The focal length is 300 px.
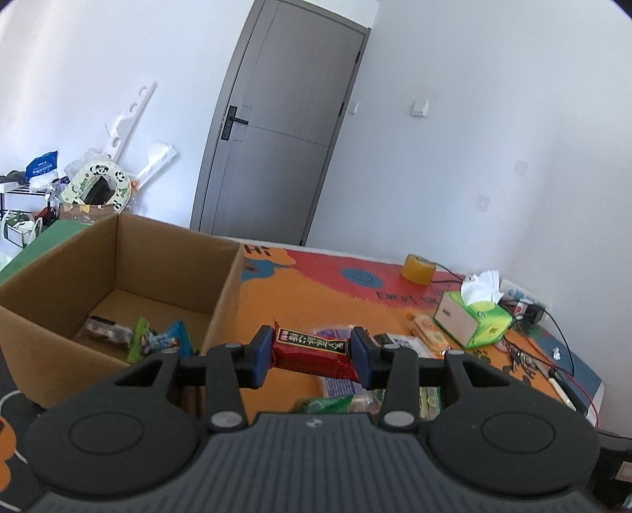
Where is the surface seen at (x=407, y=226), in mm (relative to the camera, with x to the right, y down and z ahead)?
(412, -167, 1258)

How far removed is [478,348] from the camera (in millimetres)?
436

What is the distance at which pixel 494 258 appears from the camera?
0.846m

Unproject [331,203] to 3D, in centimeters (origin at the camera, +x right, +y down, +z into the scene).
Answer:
(11.3, -39.4, 190.6)

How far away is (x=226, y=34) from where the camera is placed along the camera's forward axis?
53.18 inches

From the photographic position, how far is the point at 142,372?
0.079 meters

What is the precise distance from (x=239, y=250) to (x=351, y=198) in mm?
1486

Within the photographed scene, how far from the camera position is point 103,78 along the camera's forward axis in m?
1.164

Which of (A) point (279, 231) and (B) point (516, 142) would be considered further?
(A) point (279, 231)

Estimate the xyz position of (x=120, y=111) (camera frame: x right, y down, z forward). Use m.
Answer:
(-1.170, -0.921, 1.315)

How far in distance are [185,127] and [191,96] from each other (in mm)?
205

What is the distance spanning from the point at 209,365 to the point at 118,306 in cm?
25.8

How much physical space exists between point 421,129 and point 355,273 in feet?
3.179

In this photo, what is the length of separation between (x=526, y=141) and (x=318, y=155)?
1.449 metres

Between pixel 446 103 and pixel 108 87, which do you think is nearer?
pixel 446 103

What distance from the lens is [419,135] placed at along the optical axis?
1209 mm

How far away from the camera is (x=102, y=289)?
25.9 cm

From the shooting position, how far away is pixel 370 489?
0.039 metres

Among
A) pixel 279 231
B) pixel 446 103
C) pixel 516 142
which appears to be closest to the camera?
pixel 516 142

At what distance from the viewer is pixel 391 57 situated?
1.406 m

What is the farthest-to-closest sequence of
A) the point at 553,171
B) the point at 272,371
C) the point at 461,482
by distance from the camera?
1. the point at 553,171
2. the point at 272,371
3. the point at 461,482

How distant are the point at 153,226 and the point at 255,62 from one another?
5.754 ft

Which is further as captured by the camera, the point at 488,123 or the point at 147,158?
the point at 147,158
